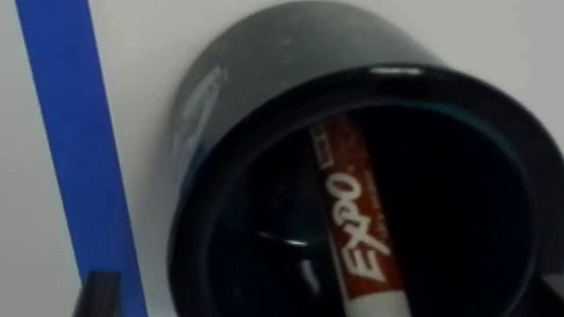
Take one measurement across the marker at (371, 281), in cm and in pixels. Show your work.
Physical size ≈ 1.7 cm
Edge pixels: (340, 290), (402, 273)
Size in the image = √((402 - 340)² + (290 - 273)²) = 64 px
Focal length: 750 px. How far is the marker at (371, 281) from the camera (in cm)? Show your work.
Distance from the camera = focal length · physical size / size in the image = 750 · 1.7 / 64 = 19.9 cm
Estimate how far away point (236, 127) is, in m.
0.172
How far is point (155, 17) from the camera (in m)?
0.249
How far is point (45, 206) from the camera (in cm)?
28.0
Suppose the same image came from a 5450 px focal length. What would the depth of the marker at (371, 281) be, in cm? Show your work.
Distance from the camera = focal length · physical size / size in the image = 5450 · 1.7 / 64 = 144.8 cm
